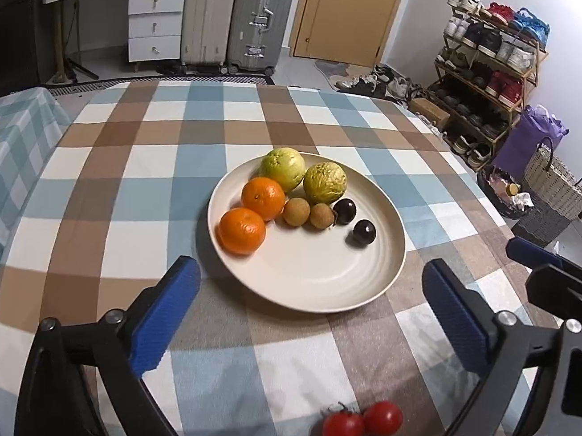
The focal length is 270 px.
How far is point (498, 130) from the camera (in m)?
1.503
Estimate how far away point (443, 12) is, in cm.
202.1
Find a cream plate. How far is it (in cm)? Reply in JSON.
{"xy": [304, 268], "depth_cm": 27.9}
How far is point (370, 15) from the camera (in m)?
2.478
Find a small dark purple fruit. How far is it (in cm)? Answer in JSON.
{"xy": [346, 209], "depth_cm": 32.8}
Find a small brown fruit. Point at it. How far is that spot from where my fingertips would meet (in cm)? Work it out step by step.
Where the fingertips would meet: at (310, 252), depth ≈ 13.1 cm
Small brown fruit: at (296, 211), depth ≈ 30.3 cm
Ahead = object depth − fingertip depth = 30.3 − 13.1 = 17.2 cm
Right of the fingertips ≈ -1.5 cm
Down from the fingertips ≈ 0.0 cm
Straight-line distance = √(ahead² + right² + down²) = √(17.2² + (-1.5)² + 0.0²) = 17.3 cm
